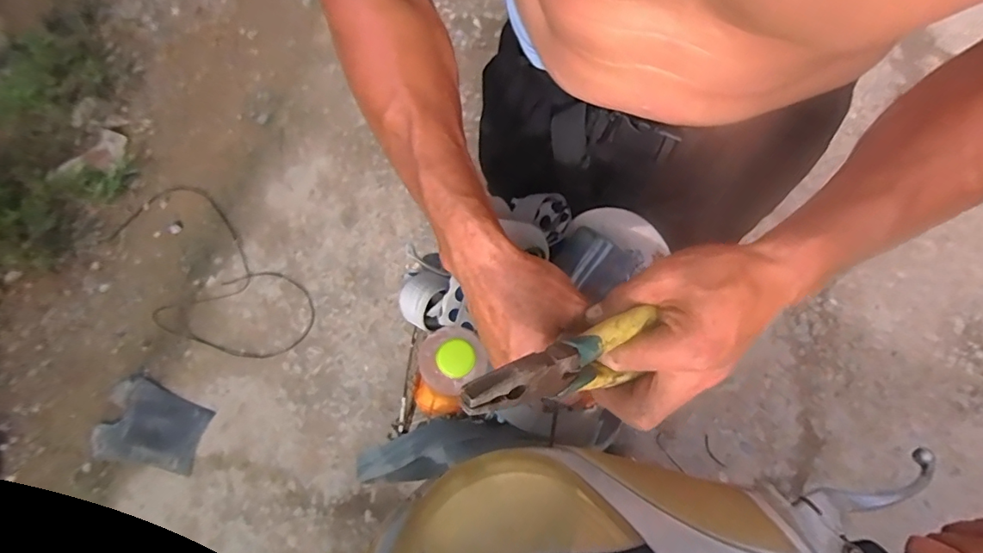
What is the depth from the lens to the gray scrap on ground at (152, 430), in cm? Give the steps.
Opposite edges: (94, 428), (192, 468)
Actual size across the view ≈ 28.0 cm
Apparent size = sqrt((192 - 94)^2 + (468 - 428)^2) = 106 px
Focal length ≈ 490 px
Depth = focal length * actual size / apparent size = 490 * 28.0 / 106 = 129.4 cm
